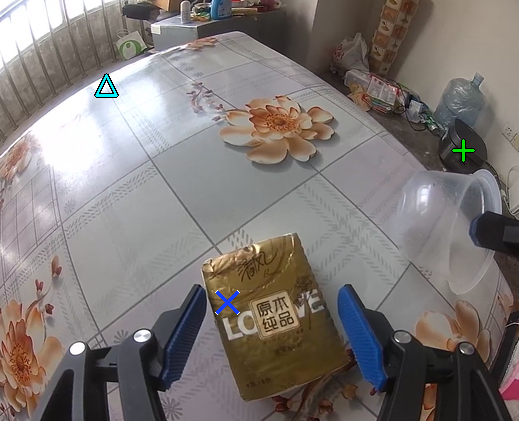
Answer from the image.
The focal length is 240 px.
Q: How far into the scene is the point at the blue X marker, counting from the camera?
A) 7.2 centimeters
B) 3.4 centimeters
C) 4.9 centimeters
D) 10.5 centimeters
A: D
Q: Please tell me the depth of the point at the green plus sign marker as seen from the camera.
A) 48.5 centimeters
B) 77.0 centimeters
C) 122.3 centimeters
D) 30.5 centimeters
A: B
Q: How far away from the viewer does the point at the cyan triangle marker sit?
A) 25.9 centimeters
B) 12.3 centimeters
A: A
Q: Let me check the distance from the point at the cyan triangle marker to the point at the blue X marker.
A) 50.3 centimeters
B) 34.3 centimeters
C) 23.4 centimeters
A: B
